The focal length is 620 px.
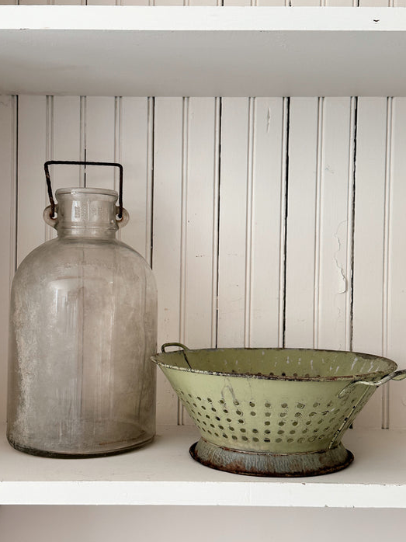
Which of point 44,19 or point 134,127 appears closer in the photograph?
point 44,19

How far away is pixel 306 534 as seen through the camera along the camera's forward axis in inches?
36.8

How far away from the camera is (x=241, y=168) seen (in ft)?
3.11

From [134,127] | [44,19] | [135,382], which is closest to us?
[44,19]

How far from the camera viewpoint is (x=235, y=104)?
3.11ft

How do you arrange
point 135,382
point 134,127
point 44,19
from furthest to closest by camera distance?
point 134,127 > point 135,382 > point 44,19

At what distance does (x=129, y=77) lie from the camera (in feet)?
2.77

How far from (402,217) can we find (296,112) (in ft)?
0.74

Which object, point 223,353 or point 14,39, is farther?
point 223,353

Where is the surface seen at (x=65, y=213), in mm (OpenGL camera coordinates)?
(-183, 77, -830)

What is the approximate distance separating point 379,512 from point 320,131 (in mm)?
583

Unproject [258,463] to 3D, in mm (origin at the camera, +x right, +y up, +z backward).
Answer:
(63, -217, -704)

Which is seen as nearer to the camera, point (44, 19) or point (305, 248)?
point (44, 19)

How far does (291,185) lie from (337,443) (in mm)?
396

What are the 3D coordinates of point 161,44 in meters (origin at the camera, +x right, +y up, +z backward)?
(-0.05, 0.26, -0.71)

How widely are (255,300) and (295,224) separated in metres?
0.13

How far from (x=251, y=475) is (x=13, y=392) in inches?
12.7

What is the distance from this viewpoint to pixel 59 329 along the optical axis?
0.77m

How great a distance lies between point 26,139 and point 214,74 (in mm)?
313

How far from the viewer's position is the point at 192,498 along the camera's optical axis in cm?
67

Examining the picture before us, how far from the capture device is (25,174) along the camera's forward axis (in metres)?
0.95

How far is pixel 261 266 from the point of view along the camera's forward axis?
0.95 metres

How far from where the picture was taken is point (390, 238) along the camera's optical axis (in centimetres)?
95
